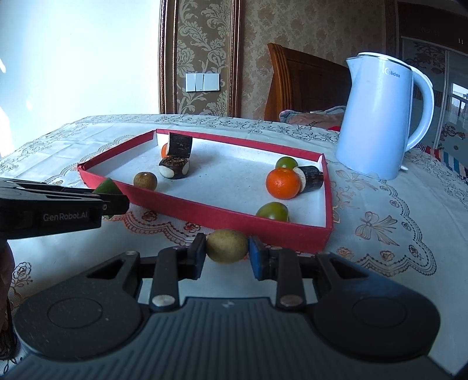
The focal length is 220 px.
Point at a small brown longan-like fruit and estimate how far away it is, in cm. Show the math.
Pixel: (227, 245)
Opposite edges: (227, 229), (227, 264)
Apparent span = 264 − 229 = 35 px
True span ≈ 2.2 cm
Depth = focal length × true span ÷ apparent span = 220 × 2.2 ÷ 35 = 13.8 cm
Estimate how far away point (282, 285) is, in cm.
6.5
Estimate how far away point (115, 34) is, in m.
0.70
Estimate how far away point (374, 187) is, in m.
0.30
